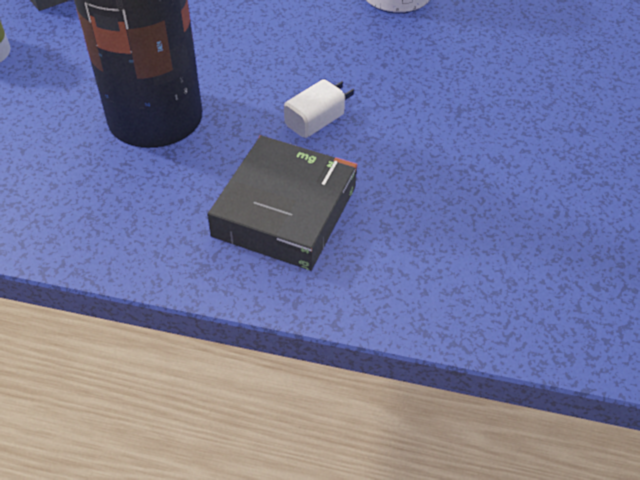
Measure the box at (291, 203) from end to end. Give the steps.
Actual size ≈ 8.0 cm
Endpoints: (229, 182), (338, 219)
Apparent size = √((338 − 229)² + (219 − 182)²) = 115 px
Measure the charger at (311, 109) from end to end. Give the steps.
Actual size ≈ 5.0 cm
Endpoints: (287, 125), (341, 91)
Apparent size = √((341 − 287)² + (125 − 91)²) = 64 px
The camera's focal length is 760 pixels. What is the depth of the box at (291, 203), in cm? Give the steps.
Depth = focal length × actual size / apparent size = 760 × 8.0 / 115 = 52.9 cm
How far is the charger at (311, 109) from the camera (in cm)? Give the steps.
Depth = focal length × actual size / apparent size = 760 × 5.0 / 64 = 59.4 cm
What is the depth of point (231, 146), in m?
0.585
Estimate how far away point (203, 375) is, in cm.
130.8
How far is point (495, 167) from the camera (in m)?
0.576
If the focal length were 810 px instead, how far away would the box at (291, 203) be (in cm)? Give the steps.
Depth = focal length × actual size / apparent size = 810 × 8.0 / 115 = 56.3 cm
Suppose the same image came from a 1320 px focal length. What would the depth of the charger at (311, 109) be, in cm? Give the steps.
Depth = focal length × actual size / apparent size = 1320 × 5.0 / 64 = 103.1 cm
